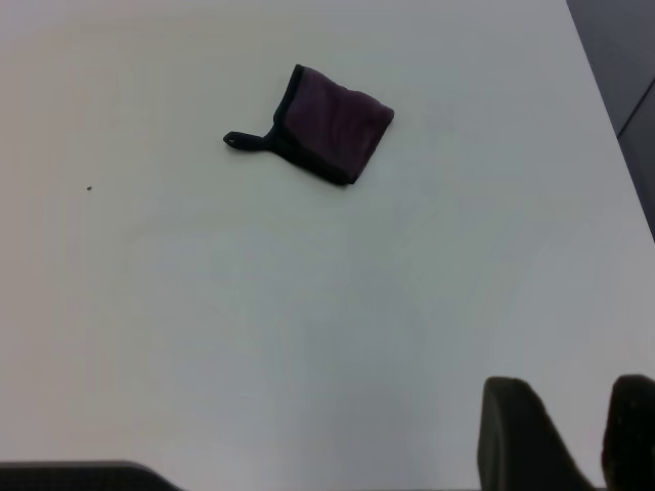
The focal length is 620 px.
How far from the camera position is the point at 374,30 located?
713 mm

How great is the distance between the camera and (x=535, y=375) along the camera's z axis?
503mm

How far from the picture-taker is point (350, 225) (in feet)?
1.87

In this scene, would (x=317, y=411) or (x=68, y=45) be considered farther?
(x=68, y=45)

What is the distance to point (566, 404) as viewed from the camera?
1.615 ft

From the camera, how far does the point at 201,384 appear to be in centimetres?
48.2

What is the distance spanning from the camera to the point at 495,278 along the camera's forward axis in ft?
1.80

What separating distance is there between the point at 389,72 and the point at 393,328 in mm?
306

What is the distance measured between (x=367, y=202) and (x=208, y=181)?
15.1 cm

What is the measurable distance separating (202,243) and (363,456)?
8.92 inches

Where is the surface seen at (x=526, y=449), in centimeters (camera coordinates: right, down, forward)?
(3.1, 3.0, 9.6)

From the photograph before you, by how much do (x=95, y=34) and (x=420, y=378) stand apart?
50.2 cm

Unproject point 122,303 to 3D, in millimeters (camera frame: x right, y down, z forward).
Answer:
(-164, 43, 514)

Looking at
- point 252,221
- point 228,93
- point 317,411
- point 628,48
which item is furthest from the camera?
point 628,48

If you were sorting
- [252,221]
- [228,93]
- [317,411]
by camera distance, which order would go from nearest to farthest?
[317,411] → [252,221] → [228,93]

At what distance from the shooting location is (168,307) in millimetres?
514

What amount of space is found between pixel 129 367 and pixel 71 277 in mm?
99

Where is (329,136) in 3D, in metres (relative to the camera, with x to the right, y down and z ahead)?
(0.007, -0.112, 0.607)

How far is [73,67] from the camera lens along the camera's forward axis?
653mm

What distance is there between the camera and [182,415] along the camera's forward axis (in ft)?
1.54

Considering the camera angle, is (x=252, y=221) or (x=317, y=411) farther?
(x=252, y=221)

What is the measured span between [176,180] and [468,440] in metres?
0.34

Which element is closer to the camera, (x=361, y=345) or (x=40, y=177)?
(x=361, y=345)
